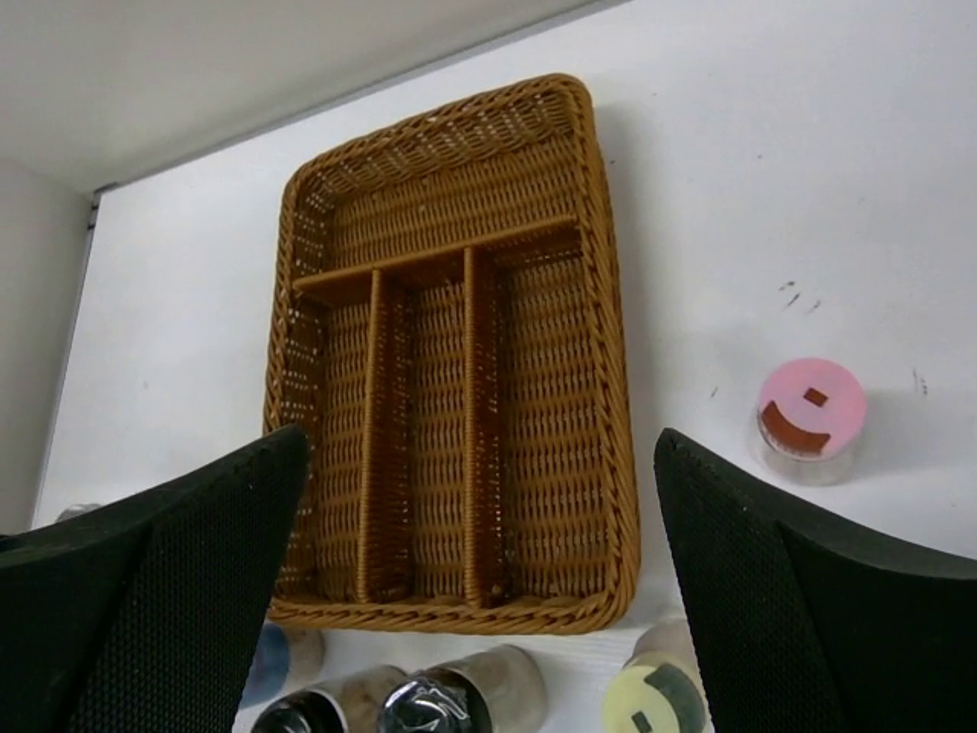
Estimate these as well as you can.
Q1. How far forward, along the gripper's axis, is the tray seen at <446, 351> from the tips of the jaws?
A. 13.8 centimeters B. 4.4 centimeters C. 7.8 centimeters D. 24.3 centimeters
A1. D.

Q2. How big is the sideways gap from the hand to the tray seen at <446, 351>, and which way?
A. 4.2 centimeters right B. 4.2 centimeters left
A2. B.

